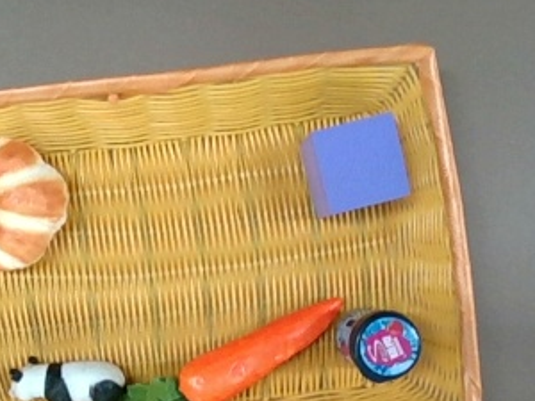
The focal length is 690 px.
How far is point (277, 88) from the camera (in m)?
0.516
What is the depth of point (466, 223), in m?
0.563
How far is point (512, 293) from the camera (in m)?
0.569
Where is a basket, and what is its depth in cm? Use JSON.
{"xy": [191, 243], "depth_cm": 55.4}
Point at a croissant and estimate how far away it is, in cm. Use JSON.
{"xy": [24, 189], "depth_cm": 50.9}
